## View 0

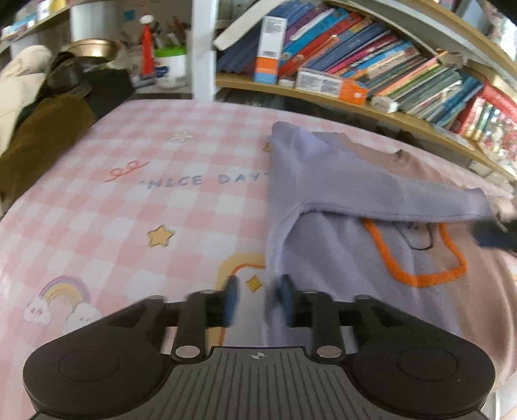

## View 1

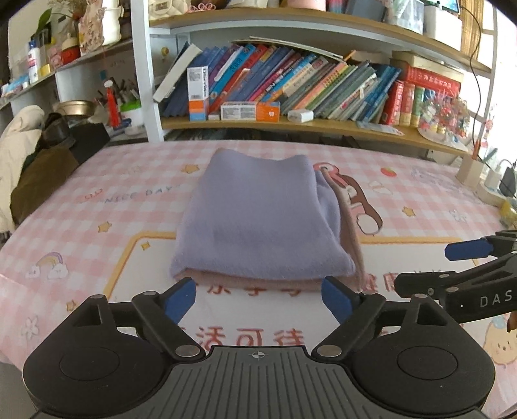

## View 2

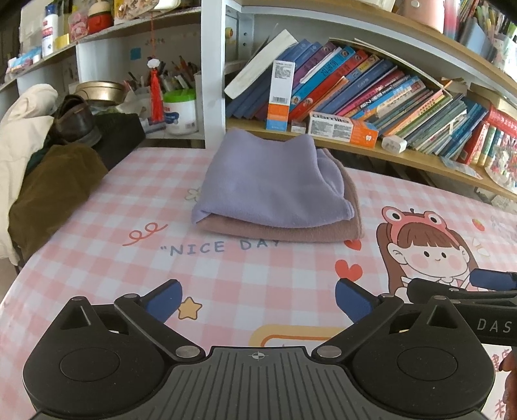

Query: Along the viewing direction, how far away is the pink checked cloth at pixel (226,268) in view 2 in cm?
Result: 25.0
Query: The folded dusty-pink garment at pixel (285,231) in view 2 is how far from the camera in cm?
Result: 27.1
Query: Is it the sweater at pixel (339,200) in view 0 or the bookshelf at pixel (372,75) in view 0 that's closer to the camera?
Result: sweater
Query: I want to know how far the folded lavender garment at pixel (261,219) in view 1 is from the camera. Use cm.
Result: 24.4
